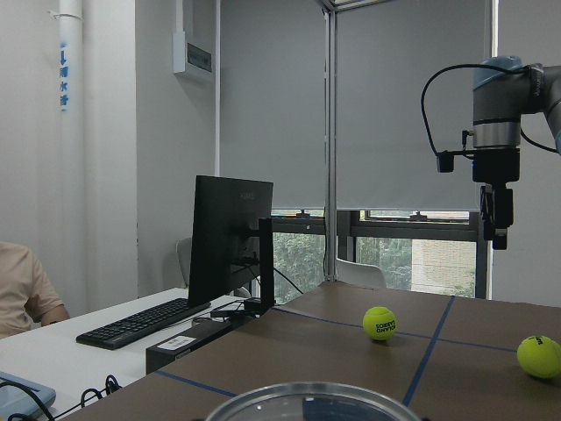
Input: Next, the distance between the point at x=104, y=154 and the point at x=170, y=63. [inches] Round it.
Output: 24 inches
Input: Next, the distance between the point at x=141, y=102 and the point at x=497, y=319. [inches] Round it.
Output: 72 inches
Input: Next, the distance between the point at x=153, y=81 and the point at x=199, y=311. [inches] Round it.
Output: 54 inches
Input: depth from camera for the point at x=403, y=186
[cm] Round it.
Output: 210 centimeters
